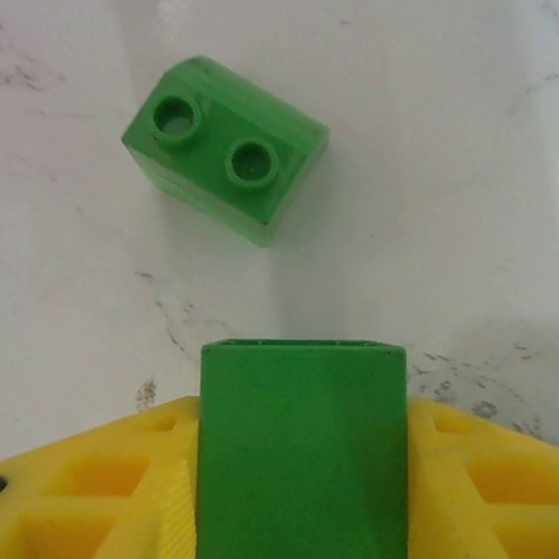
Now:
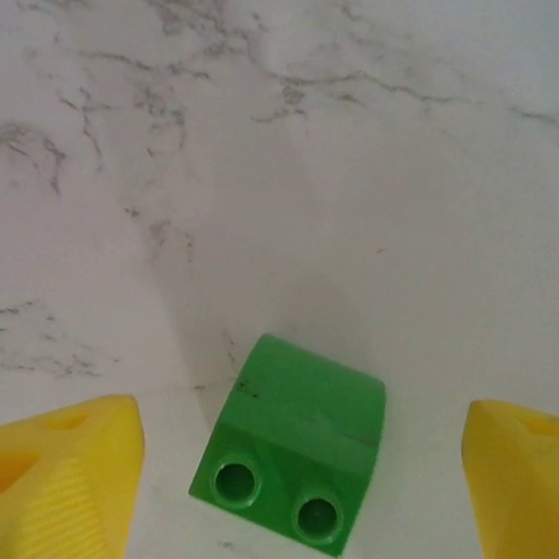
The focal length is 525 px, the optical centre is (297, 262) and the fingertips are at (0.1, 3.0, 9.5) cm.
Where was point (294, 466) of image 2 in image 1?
[235, 126]
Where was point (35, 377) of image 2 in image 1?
out of view
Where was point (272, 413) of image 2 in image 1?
[219, 84]
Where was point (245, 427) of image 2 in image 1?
[191, 83]
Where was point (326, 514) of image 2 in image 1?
[262, 170]
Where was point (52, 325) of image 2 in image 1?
out of view
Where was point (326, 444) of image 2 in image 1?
[270, 122]
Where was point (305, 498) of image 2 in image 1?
[242, 140]
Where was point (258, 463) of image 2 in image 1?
[199, 106]
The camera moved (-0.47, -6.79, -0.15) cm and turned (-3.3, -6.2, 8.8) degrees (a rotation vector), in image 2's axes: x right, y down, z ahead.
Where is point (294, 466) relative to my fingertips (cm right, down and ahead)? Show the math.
Match in image 1: (235, 126)
Lens distortion: small
With the camera's turn undone = (235, 126) rotated by (3.3, 6.2, -8.8) degrees = (269, 102)
Parallax in y = 102 − 466 = -364 px
Pixels from centre = 102 − 262 = -160 px
Depth = (focal length × move down − pixels from centre × move ahead) ÷ parallax = (525 × (-6.79) − (-160) × (-0.15)) ÷ (-364) = (-3564.75 − 24) ÷ (-364) = -3588.75 ÷ (-364) = 9.9 cm
Right of the camera = (x − centre x) × depth ÷ focal length = (294 − 297) × 9.9 ÷ 525 = -0.1 cm
Down from the camera = (y − centre y) × depth ÷ focal length = (466 − 262) × 9.9 ÷ 525 = 3.8 cm
From the fingertips = (right, down, depth) − fingertips = (-0.1, 3.8, 9.9) − (0.1, 3.0, 9.5) = (-0.2, 0.8, 0.4) cm
Between the fingers? yes
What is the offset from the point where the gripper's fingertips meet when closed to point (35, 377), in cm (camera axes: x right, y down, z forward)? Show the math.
Match in image 1: out of view, so can't triangulate
Depth ≈ 13.0 cm
Right of the camera = (x − centre x) × depth ÷ focal length = (35 − 297) × 13.0 ÷ 525 = -6.5 cm
Down from the camera = (y − centre y) × depth ÷ focal length = (377 − 262) × 13.0 ÷ 525 = 2.8 cm
From the fingertips = (right, down, depth) − fingertips = (-6.5, 2.8, 13.0) − (0.1, 3.0, 9.5) = (-6.6, -0.2, 3.5) cm
Between the fingers? no
